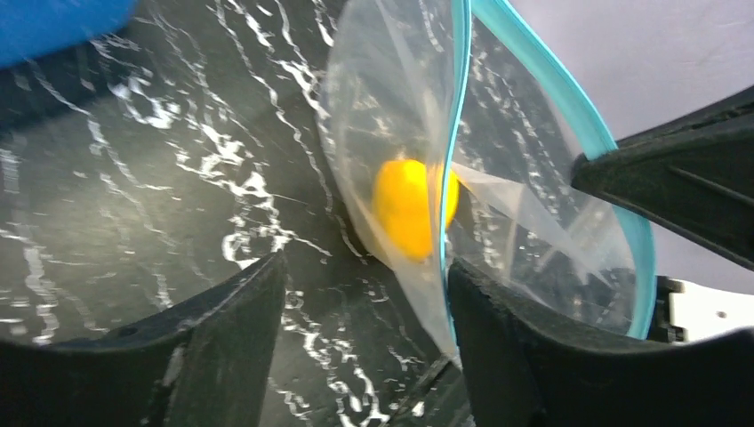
Given the gripper's current pointing direction, how far ahead of the fingertips is the blue bin seen at (45, 26)?
(1) 26.3 centimeters (2) 13.7 centimeters
Answer: (2) 13.7 centimeters
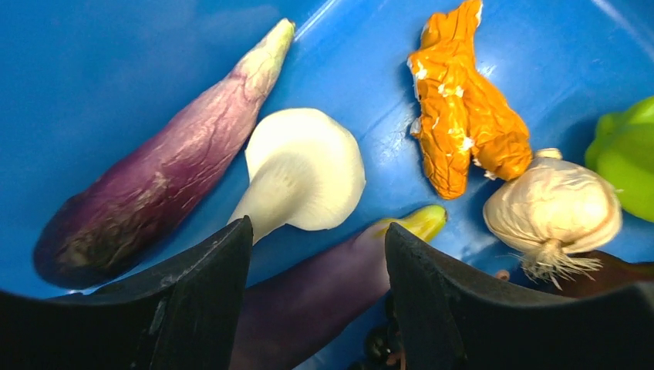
Given the gripper's current pointing direction, how far ahead of the fingertips is the blue bin seen at (107, 62)?
Answer: 2.6 centimeters
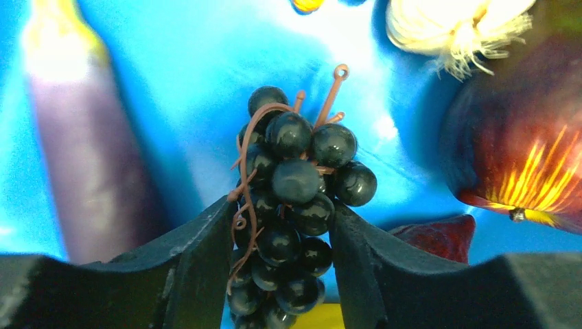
Given the gripper's current pointing direction, how far ahead of the fingertips is the blue bin seen at (199, 51)?
(1) 7.2 centimeters (2) 4.8 centimeters
Answer: (2) 4.8 centimeters
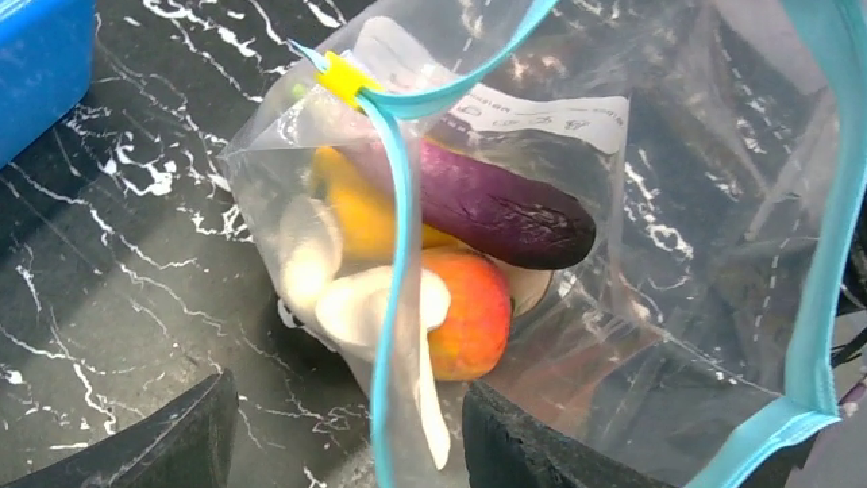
Given the gripper's current pointing direction, how far ahead of the fingertips is the eggplant seen at (505, 212)?
(1) 22.4 centimeters (2) 39.9 centimeters (3) 12.6 centimeters
Answer: (3) 12.6 centimeters
